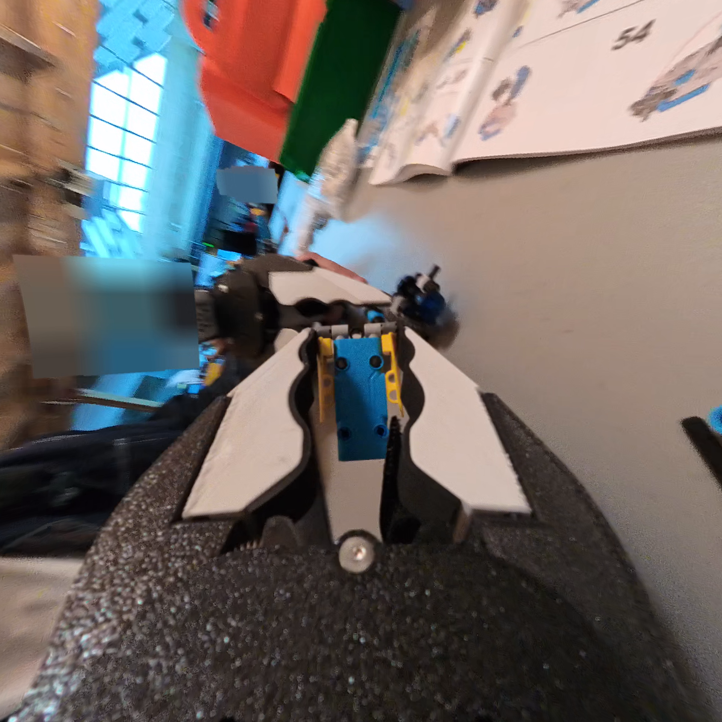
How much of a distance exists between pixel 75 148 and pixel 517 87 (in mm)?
5637

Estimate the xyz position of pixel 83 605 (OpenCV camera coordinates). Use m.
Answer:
(-0.045, 0.039, 0.049)

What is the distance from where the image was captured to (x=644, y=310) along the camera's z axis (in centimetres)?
10.0

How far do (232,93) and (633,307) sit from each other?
2.649 ft

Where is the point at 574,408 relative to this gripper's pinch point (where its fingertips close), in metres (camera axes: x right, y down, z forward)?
(0.079, 0.033, -0.042)

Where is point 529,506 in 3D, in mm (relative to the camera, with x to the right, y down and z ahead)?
(35, 30, 63)

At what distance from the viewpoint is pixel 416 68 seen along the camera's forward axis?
1.100 ft

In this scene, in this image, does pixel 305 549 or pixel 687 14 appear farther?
pixel 687 14

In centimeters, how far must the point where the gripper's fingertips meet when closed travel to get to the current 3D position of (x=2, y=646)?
40.4

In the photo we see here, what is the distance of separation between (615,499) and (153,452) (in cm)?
46.9

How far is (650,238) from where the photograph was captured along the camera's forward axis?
103mm

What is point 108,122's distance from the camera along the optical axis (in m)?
4.617

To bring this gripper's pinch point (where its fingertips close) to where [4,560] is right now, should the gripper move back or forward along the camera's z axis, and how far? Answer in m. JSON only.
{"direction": "forward", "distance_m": 0.142}

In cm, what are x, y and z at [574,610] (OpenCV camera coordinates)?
(3.4, 4.0, 4.8)

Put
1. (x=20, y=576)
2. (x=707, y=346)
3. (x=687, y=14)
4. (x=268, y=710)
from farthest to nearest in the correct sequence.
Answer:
(x=20, y=576)
(x=687, y=14)
(x=707, y=346)
(x=268, y=710)

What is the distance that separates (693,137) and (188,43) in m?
7.288

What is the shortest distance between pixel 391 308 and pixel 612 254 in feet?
0.344

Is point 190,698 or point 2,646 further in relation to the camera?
point 2,646

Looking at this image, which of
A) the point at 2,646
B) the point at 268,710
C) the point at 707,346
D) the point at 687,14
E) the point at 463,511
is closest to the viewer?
the point at 268,710

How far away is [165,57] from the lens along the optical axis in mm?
4679

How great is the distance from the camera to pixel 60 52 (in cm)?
328.8

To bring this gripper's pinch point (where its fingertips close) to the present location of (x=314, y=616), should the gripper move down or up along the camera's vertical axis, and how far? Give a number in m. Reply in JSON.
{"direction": "down", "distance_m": 0.053}

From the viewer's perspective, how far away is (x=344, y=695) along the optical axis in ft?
0.124

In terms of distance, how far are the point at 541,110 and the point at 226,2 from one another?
723mm

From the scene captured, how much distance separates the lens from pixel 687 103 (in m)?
0.102

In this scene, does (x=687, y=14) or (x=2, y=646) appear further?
(x=2, y=646)

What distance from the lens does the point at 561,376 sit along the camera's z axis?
4.62 inches
